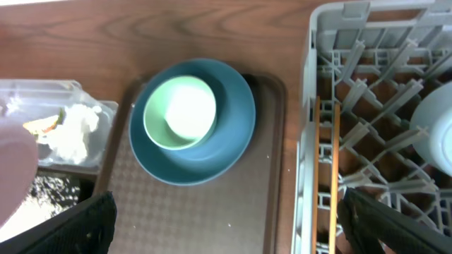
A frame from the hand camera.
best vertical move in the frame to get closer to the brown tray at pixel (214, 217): down
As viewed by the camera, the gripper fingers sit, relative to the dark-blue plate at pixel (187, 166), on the right.
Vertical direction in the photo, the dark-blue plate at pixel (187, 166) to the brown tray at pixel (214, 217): down.
